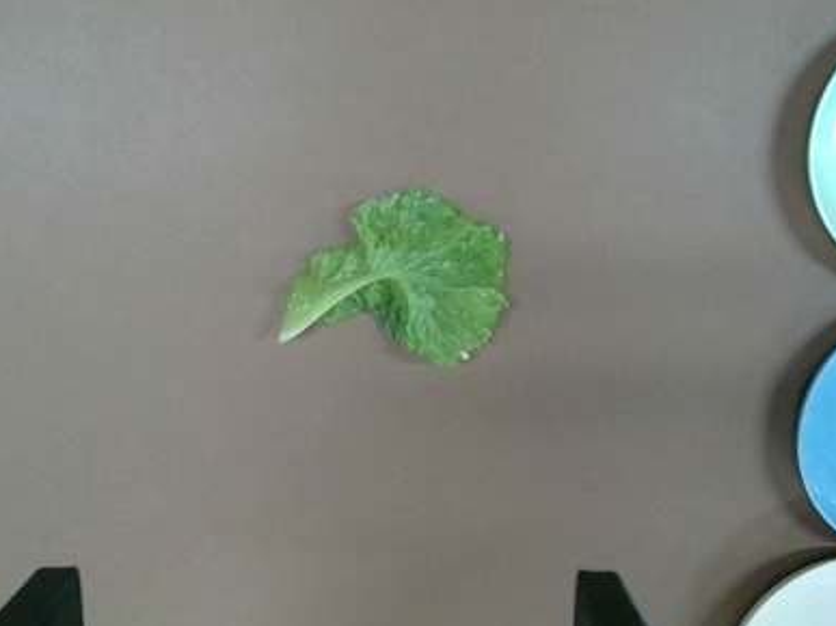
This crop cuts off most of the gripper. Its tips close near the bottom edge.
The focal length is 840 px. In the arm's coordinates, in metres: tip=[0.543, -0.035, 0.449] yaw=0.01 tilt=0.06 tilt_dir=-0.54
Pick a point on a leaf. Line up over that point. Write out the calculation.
Leaf: at (424, 266)
Spot straight below the gripper: (337, 316)
Offset right in the image ≈ 0.063 m
Offset up in the image ≈ 0.035 m
Image right, in the arm's axes = (cos(yaw), sin(yaw)) = (cos(0.01), sin(0.01)) = (1.000, 0.010)
Image up, in the arm's axes = (-sin(yaw), cos(yaw)) = (-0.010, 1.000)
Move = offset right × image right + offset up × image up = 0.063 × (1.000, 0.010) + 0.035 × (-0.010, 1.000) = (0.063, 0.036) m
Goal = tip + move = (0.543, -0.035) + (0.063, 0.036) = (0.606, 0.001) m
Distance to move = √(0.063² + 0.036²) = 0.073 m
Lined up to begin with (within 0.02 m)? 0.073 ≥ 0.02, so no
